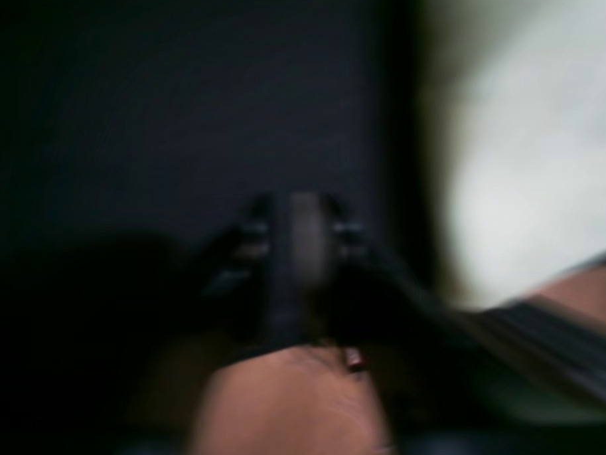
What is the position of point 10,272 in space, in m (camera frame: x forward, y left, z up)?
(0.158, 0.133, -0.020)

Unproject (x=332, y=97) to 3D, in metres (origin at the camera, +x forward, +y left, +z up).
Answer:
(0.161, -0.013, 0.057)

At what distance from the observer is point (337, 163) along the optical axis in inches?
6.54

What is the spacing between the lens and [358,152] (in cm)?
16.7

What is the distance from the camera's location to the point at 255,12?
15.1 centimetres

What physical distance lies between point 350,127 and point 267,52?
4.8 centimetres

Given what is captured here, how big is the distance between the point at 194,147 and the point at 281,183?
0.041m

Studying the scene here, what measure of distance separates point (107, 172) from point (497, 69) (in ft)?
0.570

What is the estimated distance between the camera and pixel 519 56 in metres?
0.155

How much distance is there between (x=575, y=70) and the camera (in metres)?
0.157

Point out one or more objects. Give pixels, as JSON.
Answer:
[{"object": "T-shirt", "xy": [525, 159]}]

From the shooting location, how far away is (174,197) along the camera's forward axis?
0.161 m

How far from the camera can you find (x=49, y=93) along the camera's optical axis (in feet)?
0.485

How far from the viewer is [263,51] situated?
15.4 centimetres

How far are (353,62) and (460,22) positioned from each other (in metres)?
0.046
